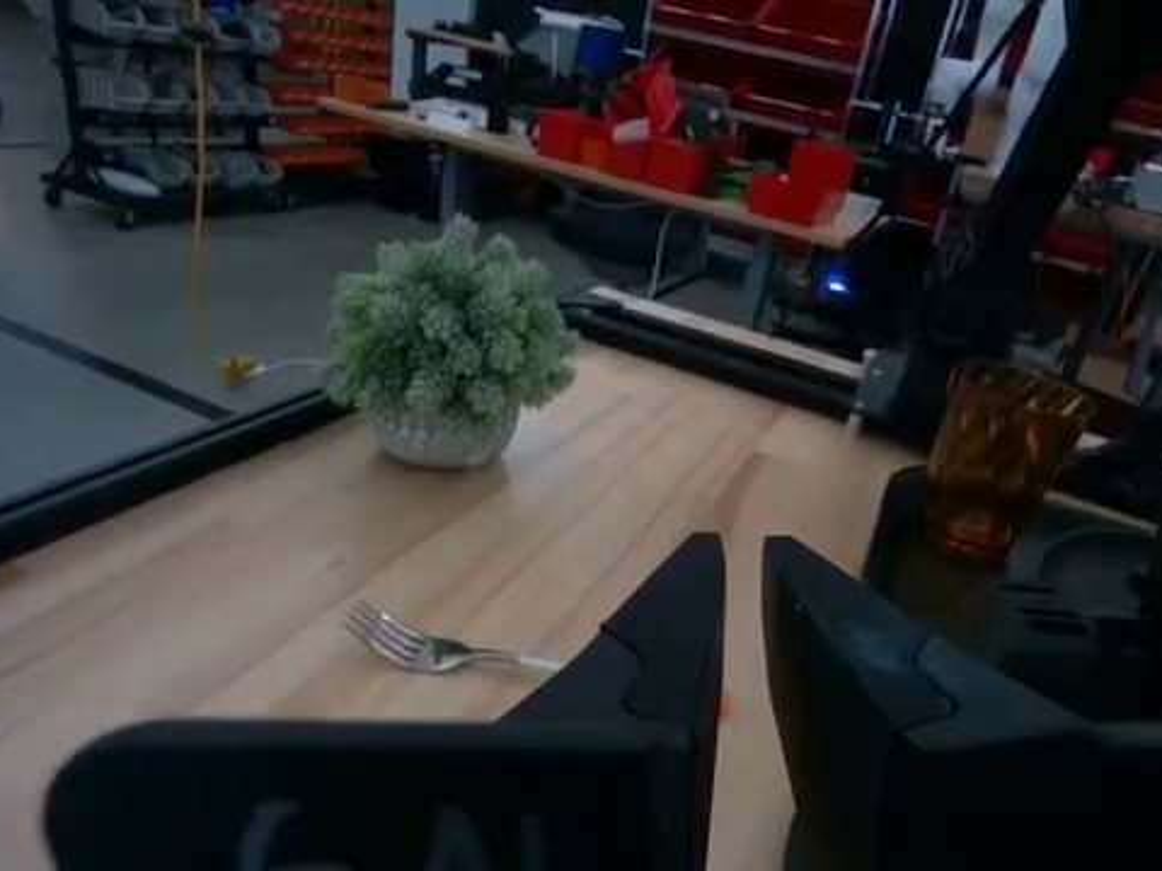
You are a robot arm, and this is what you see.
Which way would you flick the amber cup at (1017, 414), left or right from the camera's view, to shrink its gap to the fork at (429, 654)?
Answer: left
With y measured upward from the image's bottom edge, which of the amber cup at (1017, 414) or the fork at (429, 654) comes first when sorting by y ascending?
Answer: the fork
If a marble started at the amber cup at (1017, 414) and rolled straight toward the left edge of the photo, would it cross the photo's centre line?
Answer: yes
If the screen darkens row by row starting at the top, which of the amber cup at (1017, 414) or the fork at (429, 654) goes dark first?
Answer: the amber cup
